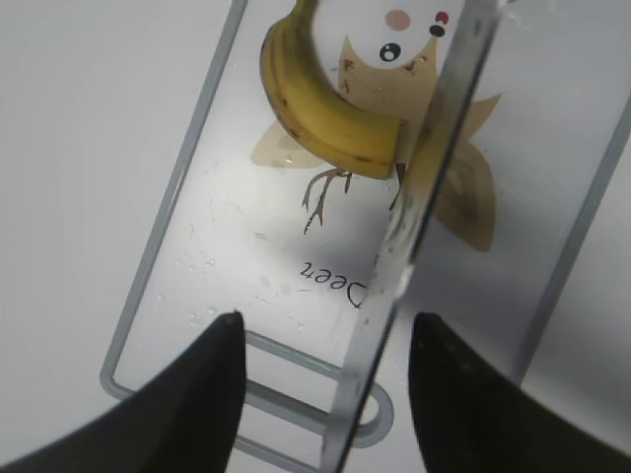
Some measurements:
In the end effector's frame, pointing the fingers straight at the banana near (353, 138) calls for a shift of 1.4 centimetres right and 2.7 centimetres up.
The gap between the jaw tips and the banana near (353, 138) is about 14.0 centimetres.
